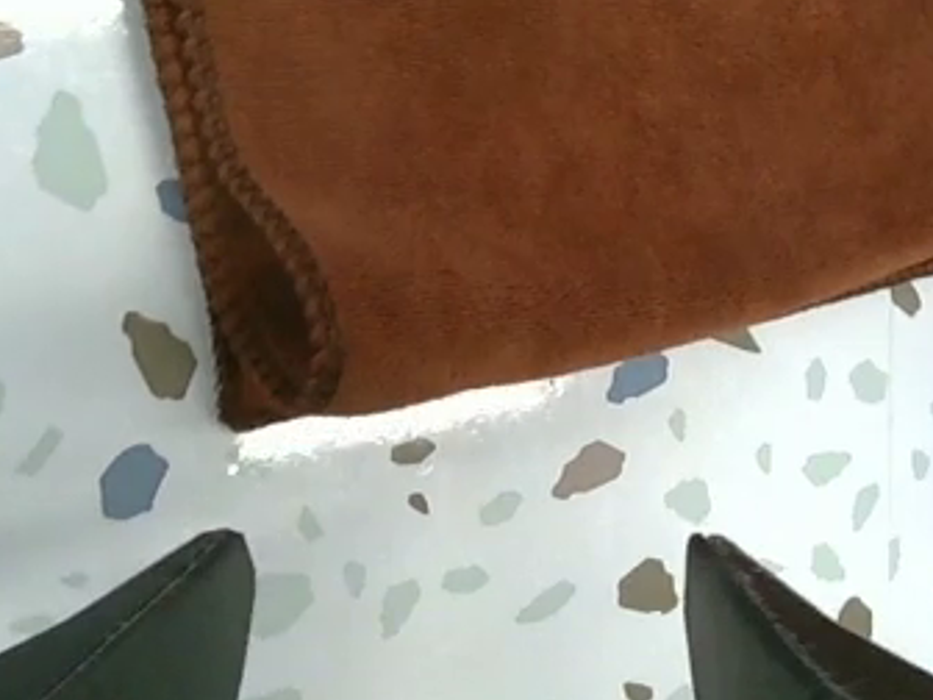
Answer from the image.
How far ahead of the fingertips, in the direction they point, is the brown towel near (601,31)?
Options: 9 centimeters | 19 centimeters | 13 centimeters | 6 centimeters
13 centimeters
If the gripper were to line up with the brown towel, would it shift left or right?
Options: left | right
right
